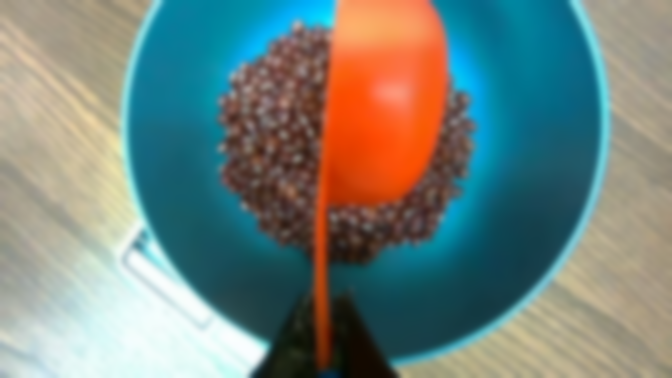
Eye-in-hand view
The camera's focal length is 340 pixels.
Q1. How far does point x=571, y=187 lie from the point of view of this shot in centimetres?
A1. 12.1 cm

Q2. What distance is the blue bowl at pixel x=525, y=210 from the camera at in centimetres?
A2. 13.9 cm

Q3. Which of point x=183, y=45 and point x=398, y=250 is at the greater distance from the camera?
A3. point x=398, y=250

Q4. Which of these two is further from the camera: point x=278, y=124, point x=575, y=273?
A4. point x=575, y=273

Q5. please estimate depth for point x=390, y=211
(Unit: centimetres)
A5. 16.9 cm

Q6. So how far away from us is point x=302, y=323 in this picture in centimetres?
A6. 7.3 cm

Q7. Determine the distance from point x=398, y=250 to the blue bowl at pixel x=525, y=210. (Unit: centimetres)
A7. 6.2 cm

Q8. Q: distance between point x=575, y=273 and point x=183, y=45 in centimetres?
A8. 25.6 cm

